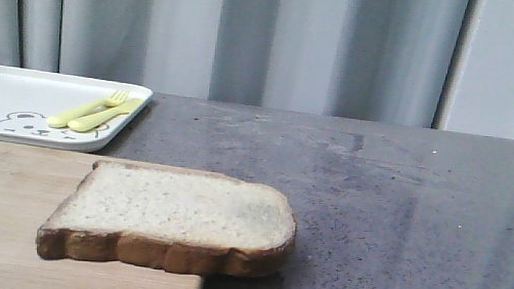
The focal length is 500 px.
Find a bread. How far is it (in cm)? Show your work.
Pixel: (174, 219)
Endpoints: (59, 207), (294, 232)
Span in the image = √((294 − 59)² + (232 − 207)²) = 236 px
Real span ≈ 13.6 cm
Depth = focal length × real span / span in the image = 500 × 13.6 / 236 = 28.8 cm
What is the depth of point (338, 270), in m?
0.327
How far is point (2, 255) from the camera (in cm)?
26.5
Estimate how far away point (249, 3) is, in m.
0.692
